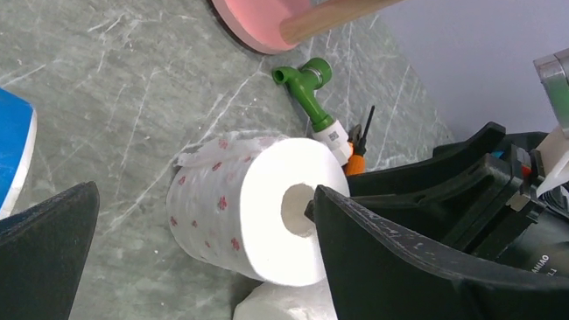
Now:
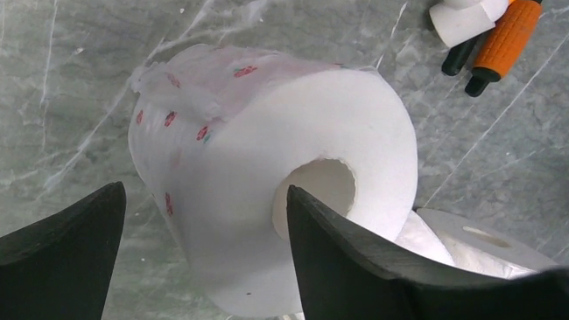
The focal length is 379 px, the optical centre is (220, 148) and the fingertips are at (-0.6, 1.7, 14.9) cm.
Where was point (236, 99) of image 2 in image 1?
[265, 143]
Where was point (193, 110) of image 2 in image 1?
[239, 153]
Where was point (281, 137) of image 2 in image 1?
[283, 166]
